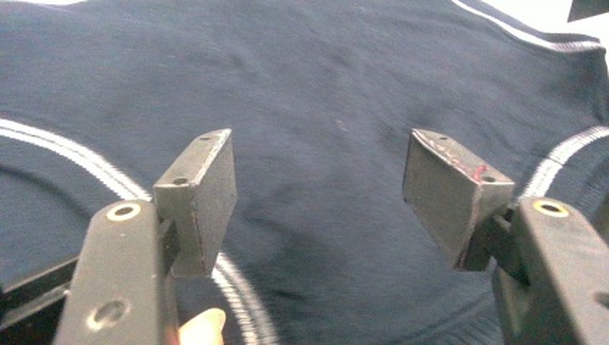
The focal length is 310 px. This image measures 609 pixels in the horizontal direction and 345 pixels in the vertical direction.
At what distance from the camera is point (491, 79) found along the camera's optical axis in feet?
0.830

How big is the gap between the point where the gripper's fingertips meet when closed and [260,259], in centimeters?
5.0

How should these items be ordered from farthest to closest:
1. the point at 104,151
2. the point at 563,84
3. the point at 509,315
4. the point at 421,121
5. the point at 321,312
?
the point at 563,84 > the point at 421,121 > the point at 104,151 > the point at 321,312 > the point at 509,315

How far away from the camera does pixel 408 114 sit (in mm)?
204

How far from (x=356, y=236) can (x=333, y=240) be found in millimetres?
11

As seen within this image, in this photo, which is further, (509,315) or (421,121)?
(421,121)

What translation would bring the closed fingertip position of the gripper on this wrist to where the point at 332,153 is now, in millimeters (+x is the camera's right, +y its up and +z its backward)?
(11, 6, -67)

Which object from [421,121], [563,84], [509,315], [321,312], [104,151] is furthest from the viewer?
[563,84]

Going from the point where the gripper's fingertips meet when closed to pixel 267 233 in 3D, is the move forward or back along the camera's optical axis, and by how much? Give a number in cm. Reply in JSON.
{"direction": "forward", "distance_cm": 2.9}

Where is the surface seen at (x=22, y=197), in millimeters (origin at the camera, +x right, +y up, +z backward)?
(-123, -11, -135)

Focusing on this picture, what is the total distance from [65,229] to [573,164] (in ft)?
0.901

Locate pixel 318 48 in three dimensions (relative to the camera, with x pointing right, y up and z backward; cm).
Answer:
(1.0, 9.8, -24.4)

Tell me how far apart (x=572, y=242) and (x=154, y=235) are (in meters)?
0.085

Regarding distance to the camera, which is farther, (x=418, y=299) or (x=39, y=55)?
(x=39, y=55)

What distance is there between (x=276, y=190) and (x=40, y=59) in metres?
0.156

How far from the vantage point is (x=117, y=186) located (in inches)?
5.49

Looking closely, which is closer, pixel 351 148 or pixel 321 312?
pixel 321 312

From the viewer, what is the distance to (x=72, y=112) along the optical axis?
16.3 centimetres

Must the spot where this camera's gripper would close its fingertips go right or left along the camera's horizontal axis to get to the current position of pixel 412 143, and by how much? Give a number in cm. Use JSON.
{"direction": "right", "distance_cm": 3.3}

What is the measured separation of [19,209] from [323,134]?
14.7 centimetres

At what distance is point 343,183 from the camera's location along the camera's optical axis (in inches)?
6.37

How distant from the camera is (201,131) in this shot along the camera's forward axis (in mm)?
171

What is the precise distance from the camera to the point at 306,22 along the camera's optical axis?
10.54 inches

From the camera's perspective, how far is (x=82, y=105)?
0.168 metres

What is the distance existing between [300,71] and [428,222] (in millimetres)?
155

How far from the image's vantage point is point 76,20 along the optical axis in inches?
7.85

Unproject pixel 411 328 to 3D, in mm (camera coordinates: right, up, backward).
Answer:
(40, -59, -117)
